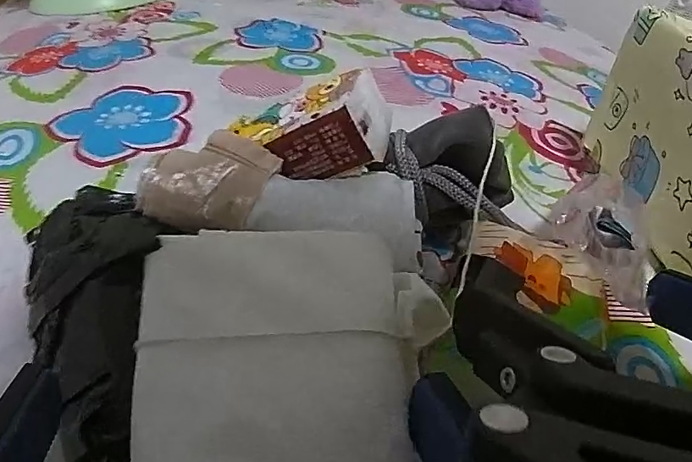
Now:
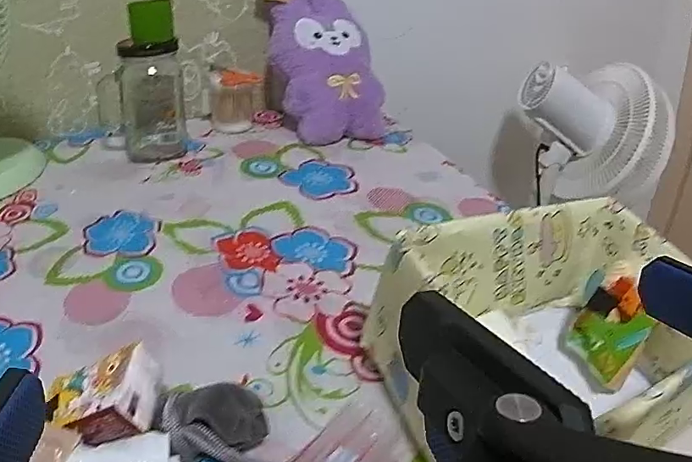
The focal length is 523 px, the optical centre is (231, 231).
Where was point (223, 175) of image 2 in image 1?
[384, 10]
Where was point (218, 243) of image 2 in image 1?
[395, 54]
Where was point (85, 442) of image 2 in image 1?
[284, 172]
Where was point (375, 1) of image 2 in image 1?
out of view
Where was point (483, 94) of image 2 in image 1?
[623, 13]
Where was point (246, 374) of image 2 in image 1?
hidden
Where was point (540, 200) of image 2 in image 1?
hidden
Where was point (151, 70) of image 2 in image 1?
out of view
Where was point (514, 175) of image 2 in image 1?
hidden
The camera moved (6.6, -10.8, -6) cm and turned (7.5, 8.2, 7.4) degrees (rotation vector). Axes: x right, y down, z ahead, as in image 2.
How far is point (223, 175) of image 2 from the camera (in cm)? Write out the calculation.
Same point in image 1: (384, 10)
Lens distortion: too large to triangulate
Depth ≈ 57.7 cm
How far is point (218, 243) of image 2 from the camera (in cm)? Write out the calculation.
Same point in image 1: (395, 54)
Lens distortion: too large to triangulate
Depth ≈ 45.9 cm
